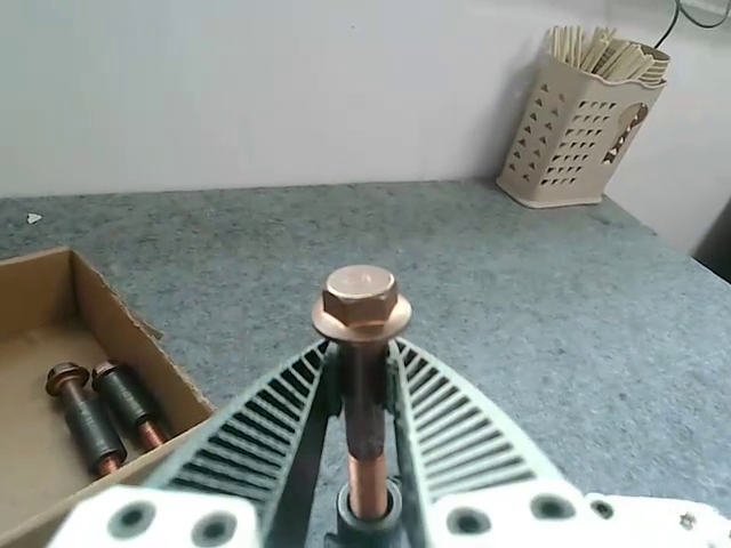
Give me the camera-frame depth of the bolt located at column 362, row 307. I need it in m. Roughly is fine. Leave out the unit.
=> 0.11
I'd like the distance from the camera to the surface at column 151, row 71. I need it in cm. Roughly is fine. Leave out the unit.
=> 40
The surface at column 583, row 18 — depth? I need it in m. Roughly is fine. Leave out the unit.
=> 0.59
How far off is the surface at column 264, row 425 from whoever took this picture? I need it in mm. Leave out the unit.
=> 99
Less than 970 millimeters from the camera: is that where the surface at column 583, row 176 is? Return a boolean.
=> true
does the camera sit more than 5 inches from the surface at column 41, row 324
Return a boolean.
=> true
